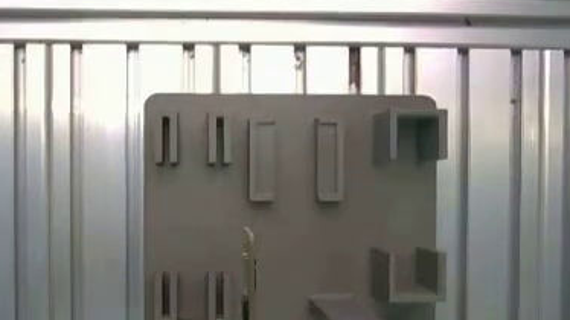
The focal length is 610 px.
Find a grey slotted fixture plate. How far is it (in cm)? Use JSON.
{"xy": [329, 177], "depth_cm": 41.8}
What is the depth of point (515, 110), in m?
0.440
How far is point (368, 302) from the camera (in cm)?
42.9
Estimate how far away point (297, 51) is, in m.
0.438
